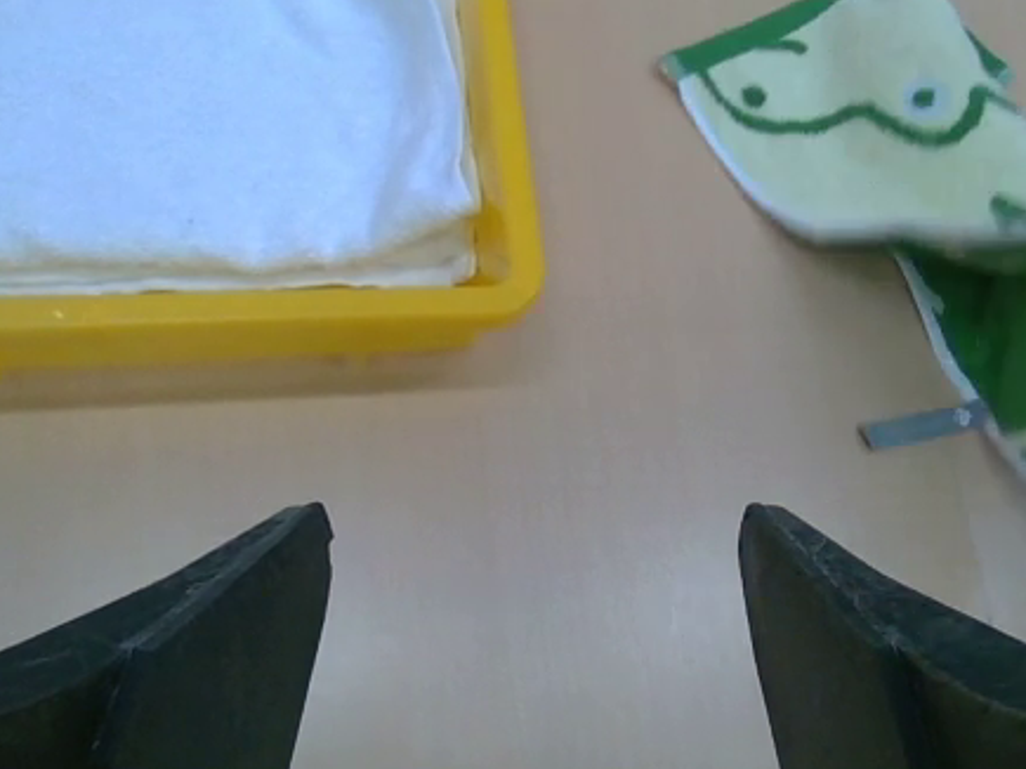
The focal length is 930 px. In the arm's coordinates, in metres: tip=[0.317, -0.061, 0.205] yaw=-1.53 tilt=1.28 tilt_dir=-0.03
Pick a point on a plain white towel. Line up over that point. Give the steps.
Plain white towel: pixel (79, 90)
Going straight down, the gripper lands at: (445, 671)
Offset right in the image ~ -0.149 m
Offset up in the image ~ 0.206 m
Image right, in the arm's axes = (cos(yaw), sin(yaw)) = (cos(-1.53), sin(-1.53)) = (0.041, -0.999)
Image up, in the arm's axes = (-sin(yaw), cos(yaw)) = (0.999, 0.041)
Move = offset right * image right + offset up * image up = -0.149 * (0.041, -0.999) + 0.206 * (0.999, 0.041) = (0.200, 0.157) m
Goal = tip + move = (0.317, -0.061) + (0.200, 0.157) = (0.517, 0.096) m
Length of the move = sqrt(0.200**2 + 0.157**2) = 0.254 m
Lined up to begin with (within 0.02 m)? 0.254 >= 0.02, so no
